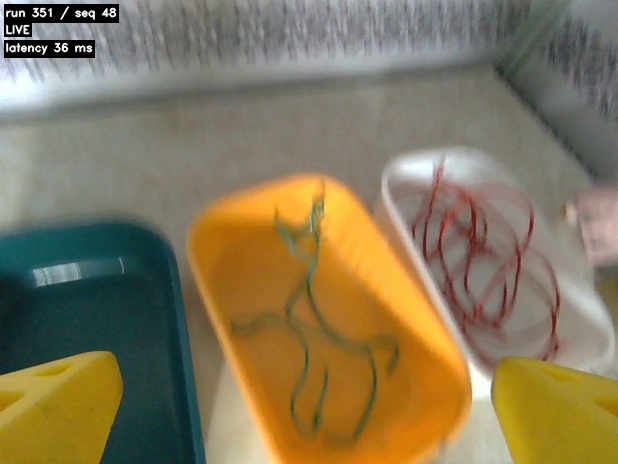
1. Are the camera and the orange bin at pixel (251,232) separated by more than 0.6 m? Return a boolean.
false
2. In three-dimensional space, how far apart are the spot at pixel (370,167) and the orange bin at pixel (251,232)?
0.186 m
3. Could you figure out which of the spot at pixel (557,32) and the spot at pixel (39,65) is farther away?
the spot at pixel (557,32)
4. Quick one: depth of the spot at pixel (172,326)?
0.314 m
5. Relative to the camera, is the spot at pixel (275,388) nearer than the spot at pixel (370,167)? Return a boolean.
true
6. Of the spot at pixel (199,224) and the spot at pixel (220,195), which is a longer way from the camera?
the spot at pixel (220,195)
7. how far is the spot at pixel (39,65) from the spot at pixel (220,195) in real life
0.233 m
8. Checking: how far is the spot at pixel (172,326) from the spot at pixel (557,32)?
0.727 m
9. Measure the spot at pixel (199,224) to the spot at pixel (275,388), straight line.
0.148 m
